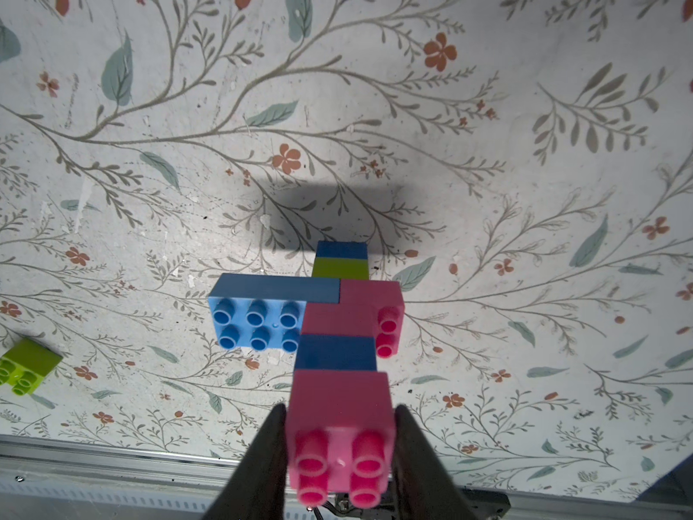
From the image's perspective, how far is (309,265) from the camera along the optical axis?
19.9 centimetres

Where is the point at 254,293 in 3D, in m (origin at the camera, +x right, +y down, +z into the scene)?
(-0.046, 0.015, 0.143)

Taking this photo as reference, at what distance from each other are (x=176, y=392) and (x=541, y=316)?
31.3 centimetres

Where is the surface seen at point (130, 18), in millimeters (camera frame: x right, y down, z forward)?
(-101, -105, 132)

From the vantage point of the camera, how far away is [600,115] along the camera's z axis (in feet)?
0.491

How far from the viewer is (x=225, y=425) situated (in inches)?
11.52

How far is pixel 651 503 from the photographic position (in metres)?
0.353

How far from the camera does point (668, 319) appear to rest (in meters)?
0.214

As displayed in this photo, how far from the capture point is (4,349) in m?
0.245

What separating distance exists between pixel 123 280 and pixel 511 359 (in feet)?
0.989

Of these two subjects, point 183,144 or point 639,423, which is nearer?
point 183,144

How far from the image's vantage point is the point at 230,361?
24.7cm

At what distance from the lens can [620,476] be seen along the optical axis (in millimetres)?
322

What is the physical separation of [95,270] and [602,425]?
1.461 ft

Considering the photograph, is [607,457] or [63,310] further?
[607,457]

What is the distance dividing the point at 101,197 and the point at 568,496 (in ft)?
1.751

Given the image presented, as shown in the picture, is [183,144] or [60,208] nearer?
[183,144]

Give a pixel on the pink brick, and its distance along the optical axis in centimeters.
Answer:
[338,455], 8.5 centimeters
